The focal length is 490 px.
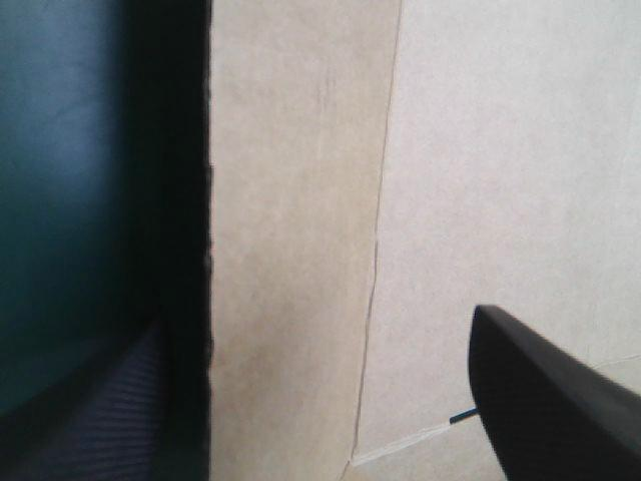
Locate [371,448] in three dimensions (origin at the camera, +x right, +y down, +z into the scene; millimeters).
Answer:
(23, 97, 207)

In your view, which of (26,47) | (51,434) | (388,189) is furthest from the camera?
(388,189)

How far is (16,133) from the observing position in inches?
4.42

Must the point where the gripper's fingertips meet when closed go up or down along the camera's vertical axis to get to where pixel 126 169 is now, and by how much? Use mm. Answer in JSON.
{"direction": "up", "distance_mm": 43}

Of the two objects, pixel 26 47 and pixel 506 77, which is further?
pixel 506 77

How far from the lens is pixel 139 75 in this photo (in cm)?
12.3

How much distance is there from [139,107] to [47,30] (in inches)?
0.98

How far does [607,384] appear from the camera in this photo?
0.083 metres

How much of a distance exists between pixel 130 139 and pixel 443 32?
4.54 inches

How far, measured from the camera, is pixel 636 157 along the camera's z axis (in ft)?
0.875

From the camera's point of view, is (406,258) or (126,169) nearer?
(126,169)

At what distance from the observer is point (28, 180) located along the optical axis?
0.115 metres

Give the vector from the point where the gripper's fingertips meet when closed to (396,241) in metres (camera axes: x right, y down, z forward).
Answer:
(0.029, -0.022, 0.069)

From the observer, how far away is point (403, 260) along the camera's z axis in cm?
19.4

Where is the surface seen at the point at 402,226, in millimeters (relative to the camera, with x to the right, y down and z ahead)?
(33, 4, 189)

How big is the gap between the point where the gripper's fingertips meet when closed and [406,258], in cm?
8.3

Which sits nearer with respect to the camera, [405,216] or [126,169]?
[126,169]

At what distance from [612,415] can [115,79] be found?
0.395 ft

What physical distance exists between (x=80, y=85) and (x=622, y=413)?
12.4cm

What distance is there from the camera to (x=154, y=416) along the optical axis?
0.349ft

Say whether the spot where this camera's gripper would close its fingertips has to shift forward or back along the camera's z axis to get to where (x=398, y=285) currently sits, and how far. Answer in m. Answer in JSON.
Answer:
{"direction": "forward", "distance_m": 0.076}

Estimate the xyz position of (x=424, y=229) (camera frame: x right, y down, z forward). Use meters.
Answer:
(0.043, 0.006, 0.196)

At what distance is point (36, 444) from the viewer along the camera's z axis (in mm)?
67

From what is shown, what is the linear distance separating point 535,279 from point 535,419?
170 millimetres

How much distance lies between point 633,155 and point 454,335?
5.62 inches

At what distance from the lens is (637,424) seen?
0.229 feet

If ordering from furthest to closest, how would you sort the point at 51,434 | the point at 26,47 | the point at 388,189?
the point at 388,189 → the point at 26,47 → the point at 51,434
